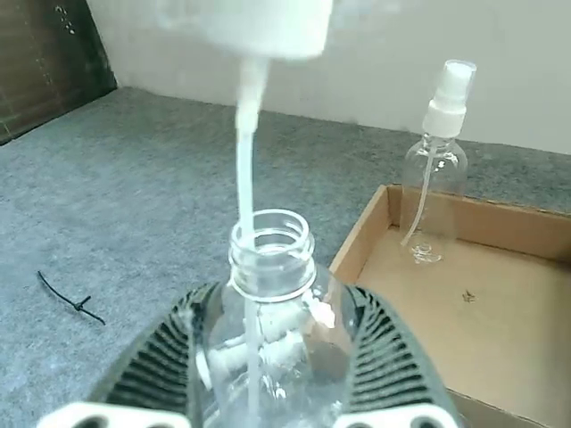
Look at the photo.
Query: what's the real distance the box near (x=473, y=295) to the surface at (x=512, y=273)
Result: Around 37 mm.
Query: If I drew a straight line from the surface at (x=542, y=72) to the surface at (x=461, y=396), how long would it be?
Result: Around 314 mm.
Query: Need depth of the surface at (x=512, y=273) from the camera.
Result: Around 287 mm.
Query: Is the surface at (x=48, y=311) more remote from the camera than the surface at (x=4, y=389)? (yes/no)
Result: Yes.
